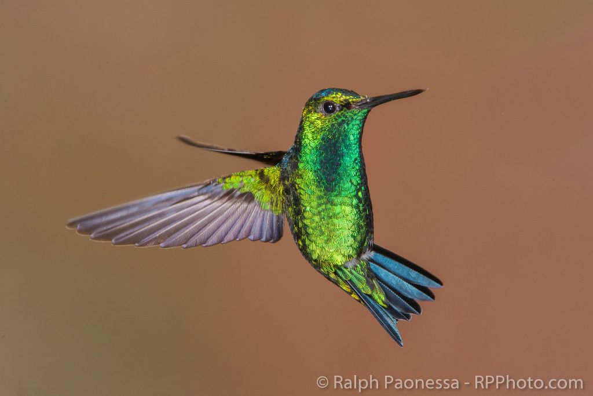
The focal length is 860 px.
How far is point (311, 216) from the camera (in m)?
0.19
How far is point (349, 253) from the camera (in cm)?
18.9
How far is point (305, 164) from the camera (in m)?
0.18
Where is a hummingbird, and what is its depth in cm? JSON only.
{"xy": [295, 198], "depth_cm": 19.0}
